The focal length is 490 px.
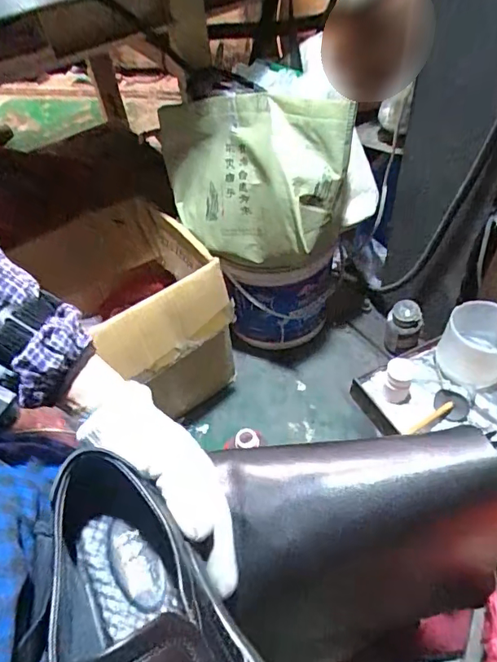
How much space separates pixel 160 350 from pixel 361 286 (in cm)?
54.1

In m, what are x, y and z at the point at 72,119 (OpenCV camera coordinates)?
(-0.725, -0.875, 2.038)

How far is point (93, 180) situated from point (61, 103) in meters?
1.372

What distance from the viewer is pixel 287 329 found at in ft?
3.281

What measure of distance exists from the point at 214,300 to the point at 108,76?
1050mm

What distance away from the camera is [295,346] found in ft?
3.455

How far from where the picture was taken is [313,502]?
0.390m

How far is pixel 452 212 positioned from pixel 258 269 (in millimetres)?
324

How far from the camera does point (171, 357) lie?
2.526 feet

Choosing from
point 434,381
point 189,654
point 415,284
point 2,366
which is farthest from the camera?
point 415,284

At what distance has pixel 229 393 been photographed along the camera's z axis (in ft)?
3.284

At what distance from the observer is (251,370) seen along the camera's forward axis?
3.465ft

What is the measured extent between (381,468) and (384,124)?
24.47 inches

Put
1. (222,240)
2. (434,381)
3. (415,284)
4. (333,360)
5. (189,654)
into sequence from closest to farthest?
(189,654) < (434,381) < (222,240) < (415,284) < (333,360)

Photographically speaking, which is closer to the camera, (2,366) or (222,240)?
(2,366)

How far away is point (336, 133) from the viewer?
65.6 centimetres

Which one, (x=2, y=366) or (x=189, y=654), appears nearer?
(x=189, y=654)

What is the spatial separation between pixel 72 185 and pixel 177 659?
3.164ft

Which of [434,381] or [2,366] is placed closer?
[2,366]

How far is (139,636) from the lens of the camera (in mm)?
230

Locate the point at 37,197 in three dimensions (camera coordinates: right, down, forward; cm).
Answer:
(-43.8, -27.7, 102.3)

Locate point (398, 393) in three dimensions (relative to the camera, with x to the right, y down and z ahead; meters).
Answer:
(0.199, 0.083, 0.650)

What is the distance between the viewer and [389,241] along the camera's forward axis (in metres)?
0.982
